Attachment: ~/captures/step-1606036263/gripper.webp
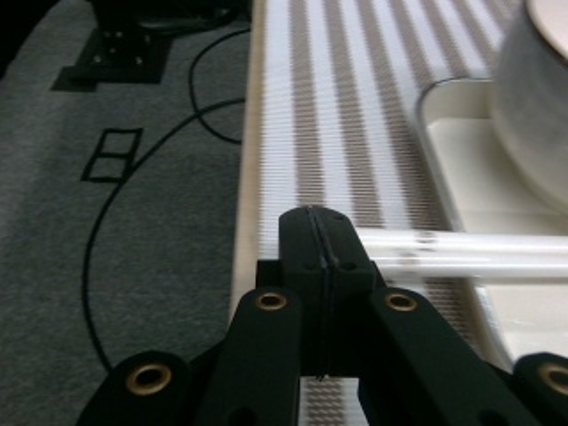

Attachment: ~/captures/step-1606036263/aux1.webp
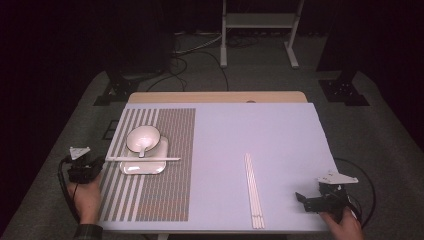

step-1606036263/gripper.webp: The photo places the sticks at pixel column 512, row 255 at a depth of 12.2 centimetres.
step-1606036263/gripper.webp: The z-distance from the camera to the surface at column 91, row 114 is 121.1 centimetres.
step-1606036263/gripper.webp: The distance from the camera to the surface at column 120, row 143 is 114.2 centimetres.
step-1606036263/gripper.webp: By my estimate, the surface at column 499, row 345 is 11.5 centimetres from the camera.
